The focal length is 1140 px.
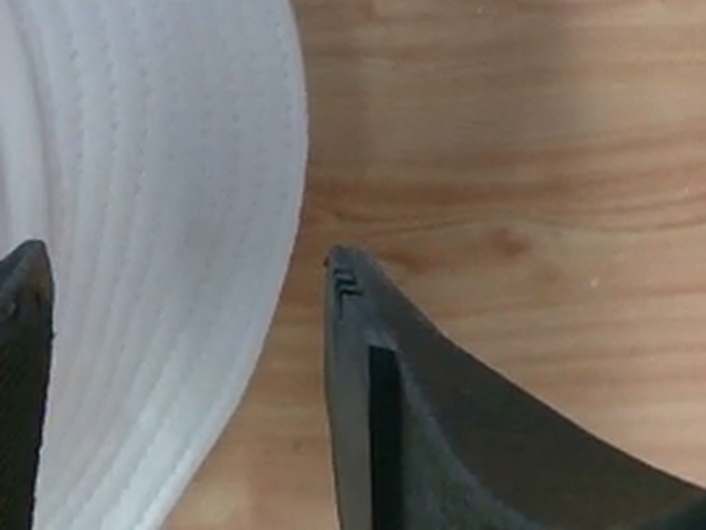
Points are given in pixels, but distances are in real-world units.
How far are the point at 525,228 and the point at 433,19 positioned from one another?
0.068 meters

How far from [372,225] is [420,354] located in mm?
234

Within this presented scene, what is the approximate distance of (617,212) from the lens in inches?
12.71

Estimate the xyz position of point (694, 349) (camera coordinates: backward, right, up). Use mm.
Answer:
(-317, 90, -21)

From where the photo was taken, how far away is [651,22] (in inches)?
12.68

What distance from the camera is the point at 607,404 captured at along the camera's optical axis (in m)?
0.323

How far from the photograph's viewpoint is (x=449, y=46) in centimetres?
33.7

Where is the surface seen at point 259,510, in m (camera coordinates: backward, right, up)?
(-0.348, -0.029, -0.072)

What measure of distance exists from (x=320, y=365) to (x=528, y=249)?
0.070 meters

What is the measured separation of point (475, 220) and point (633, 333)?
0.053 meters

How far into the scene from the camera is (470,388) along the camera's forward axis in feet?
0.328

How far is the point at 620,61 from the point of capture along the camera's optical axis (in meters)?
0.324

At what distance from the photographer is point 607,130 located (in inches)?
12.77

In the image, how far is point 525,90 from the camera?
0.331 metres

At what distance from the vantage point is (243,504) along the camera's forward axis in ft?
1.145

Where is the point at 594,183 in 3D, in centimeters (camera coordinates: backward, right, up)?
(-32.5, 6.7, 2.4)
